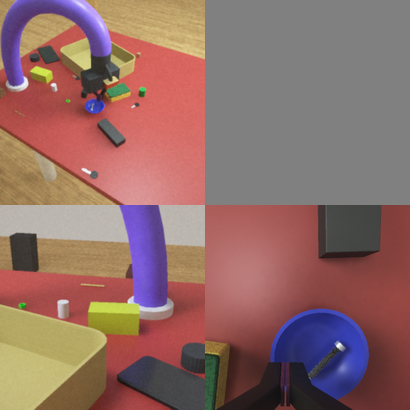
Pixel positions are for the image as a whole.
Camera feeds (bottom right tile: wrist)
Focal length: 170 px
<question>From the jaws, how far left or right is the block seen at (x=349, y=214) (millimetres)?</question>
<answer>Right 43 millimeters</answer>
<question>What distance along the pointing axis separates the jaws from the block seen at (x=349, y=214) (millimetres)?</question>
<answer>13 millimeters</answer>
<question>wrist camera: gripper needs up or down to point at the block seen at (x=349, y=214)?</question>
<answer>Up</answer>
